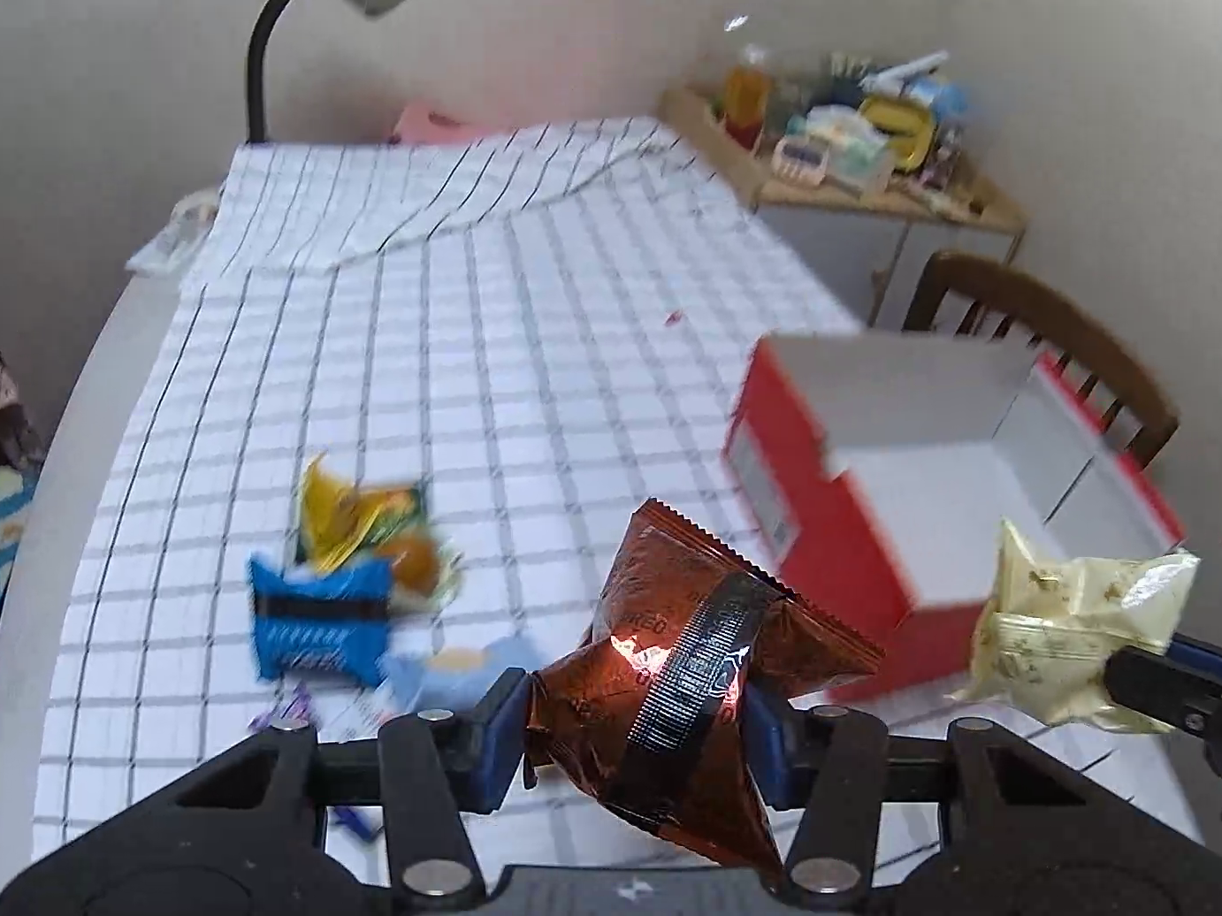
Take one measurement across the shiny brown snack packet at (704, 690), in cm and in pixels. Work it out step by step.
Real size ≈ 6.4 cm
Edges: (627, 819), (773, 578)
Size in pixels = √((773 − 627)² + (819 − 578)²) = 282 px
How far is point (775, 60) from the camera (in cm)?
92.2
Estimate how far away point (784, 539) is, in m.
0.400
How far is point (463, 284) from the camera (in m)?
0.598
